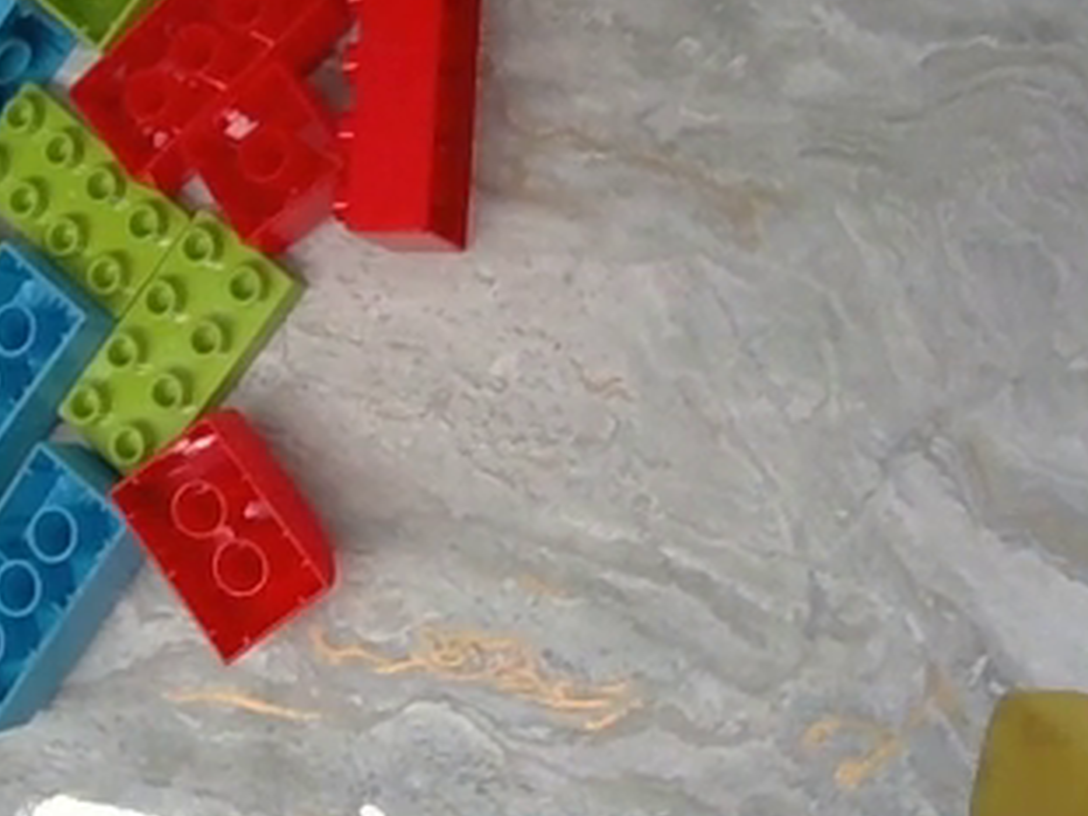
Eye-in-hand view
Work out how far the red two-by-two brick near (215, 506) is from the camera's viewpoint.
0.313 metres

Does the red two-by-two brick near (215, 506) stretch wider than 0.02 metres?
yes

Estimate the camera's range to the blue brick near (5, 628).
0.325 metres

